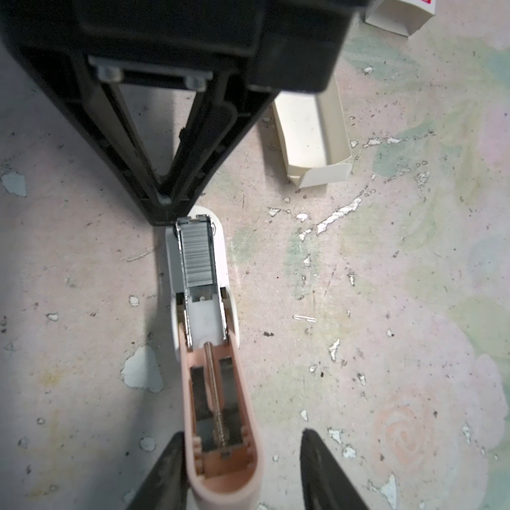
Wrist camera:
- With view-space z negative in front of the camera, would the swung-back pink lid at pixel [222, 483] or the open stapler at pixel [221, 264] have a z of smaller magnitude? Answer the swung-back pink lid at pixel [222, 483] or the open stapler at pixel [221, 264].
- The swung-back pink lid.
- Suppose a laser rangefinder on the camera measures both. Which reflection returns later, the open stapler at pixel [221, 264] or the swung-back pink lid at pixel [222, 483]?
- The open stapler.
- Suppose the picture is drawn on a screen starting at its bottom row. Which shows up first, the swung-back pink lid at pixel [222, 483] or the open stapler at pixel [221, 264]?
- The swung-back pink lid.
